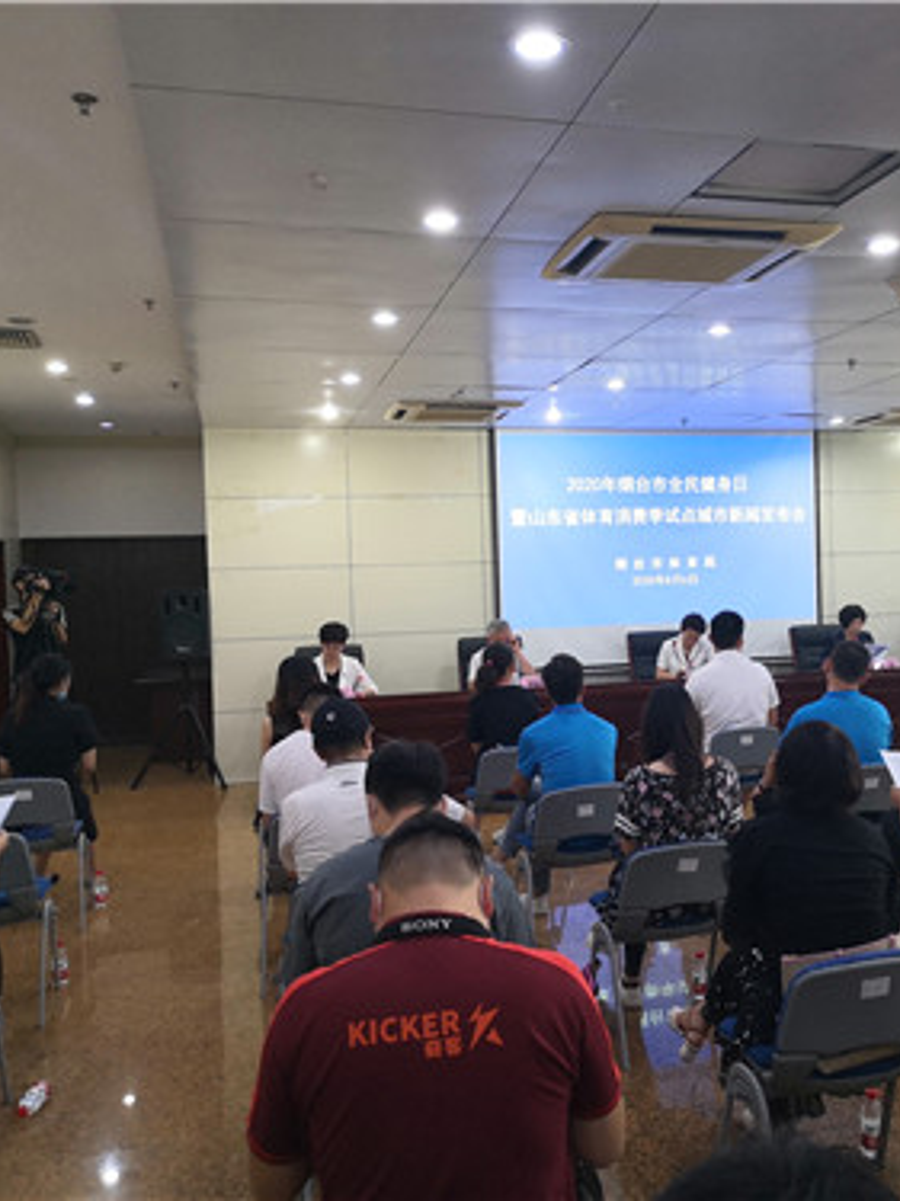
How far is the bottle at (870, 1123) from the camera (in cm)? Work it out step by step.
Opposite edges: (872, 1088), (868, 1158)
Real size ≈ 19.6 cm
Apparent size = √((872 - 868)² + (1158 - 1088)²) = 70 px
Focal length ≈ 1200 px
Depth = focal length · real size / apparent size = 1200 · 19.6 / 70 = 336.0 cm
